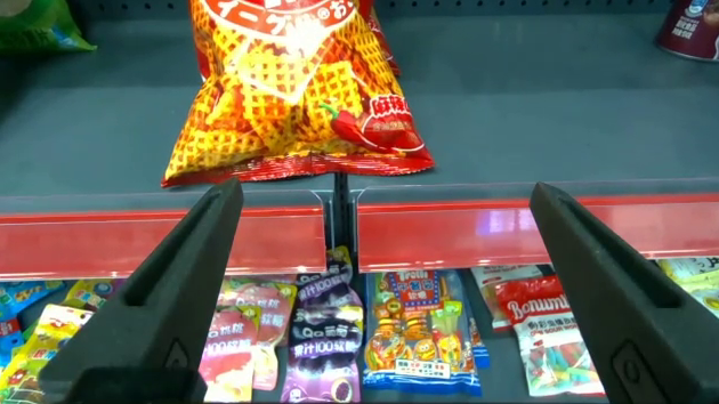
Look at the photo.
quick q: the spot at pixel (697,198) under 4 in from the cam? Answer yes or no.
No

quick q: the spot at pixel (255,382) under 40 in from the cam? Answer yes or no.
Yes

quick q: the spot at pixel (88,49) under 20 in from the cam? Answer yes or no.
Yes

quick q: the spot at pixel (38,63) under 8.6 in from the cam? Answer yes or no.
No

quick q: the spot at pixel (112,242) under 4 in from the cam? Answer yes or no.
No

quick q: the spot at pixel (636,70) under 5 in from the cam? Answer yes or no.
No

